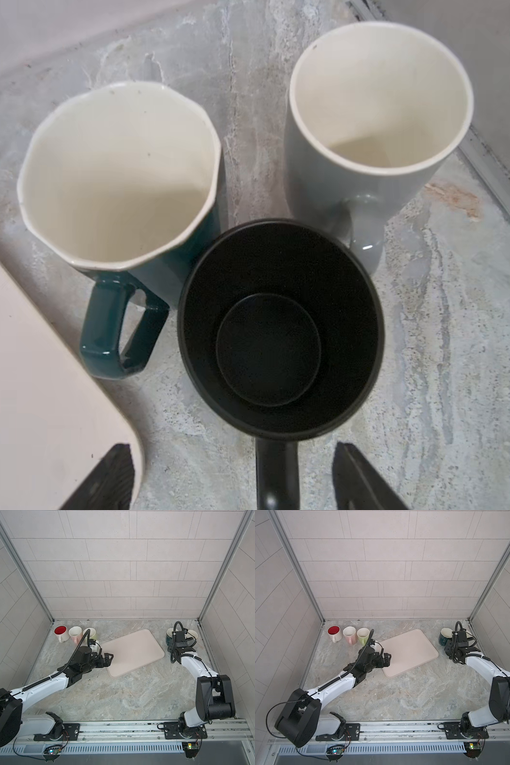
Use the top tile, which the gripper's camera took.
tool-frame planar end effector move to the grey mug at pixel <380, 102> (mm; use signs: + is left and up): [-87, +89]
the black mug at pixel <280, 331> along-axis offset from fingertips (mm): 107
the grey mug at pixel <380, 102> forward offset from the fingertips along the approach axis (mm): 142
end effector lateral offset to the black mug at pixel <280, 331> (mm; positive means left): -34
